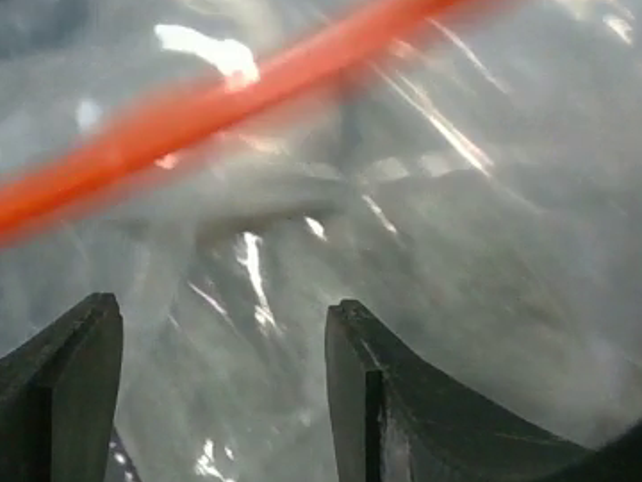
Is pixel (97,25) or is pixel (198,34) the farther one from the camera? Pixel (97,25)
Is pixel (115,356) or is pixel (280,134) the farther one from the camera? Pixel (280,134)
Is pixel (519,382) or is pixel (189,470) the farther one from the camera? Pixel (189,470)
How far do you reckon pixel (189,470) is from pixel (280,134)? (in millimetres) Approx. 108 millimeters
